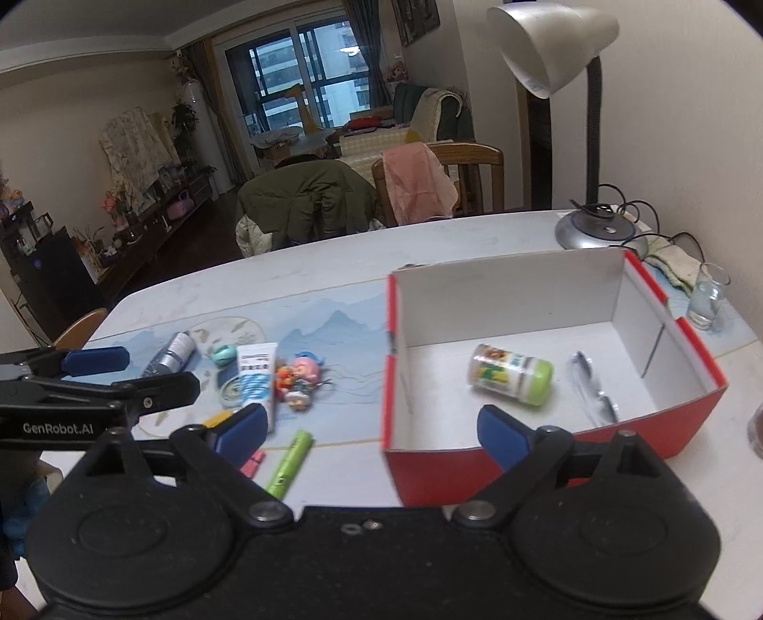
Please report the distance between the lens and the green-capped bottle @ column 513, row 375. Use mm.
From the lens, the green-capped bottle @ column 513, row 375 is about 317 millimetres away.
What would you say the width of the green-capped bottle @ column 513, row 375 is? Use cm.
The green-capped bottle @ column 513, row 375 has a width of 4.3 centimetres.
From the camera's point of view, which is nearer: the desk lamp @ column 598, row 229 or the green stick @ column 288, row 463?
Depth-wise, of the desk lamp @ column 598, row 229 and the green stick @ column 288, row 463, the nearer is the green stick.
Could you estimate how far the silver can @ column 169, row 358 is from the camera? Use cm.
The silver can @ column 169, row 358 appears at a camera distance of 46.3 centimetres.
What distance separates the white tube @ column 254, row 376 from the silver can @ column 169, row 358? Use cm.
Measured in 3D, the distance from the white tube @ column 254, row 376 to the silver can @ column 169, row 358 is 17.8 centimetres.
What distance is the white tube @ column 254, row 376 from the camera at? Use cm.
The distance from the camera to the white tube @ column 254, row 376 is 39.6 centimetres.
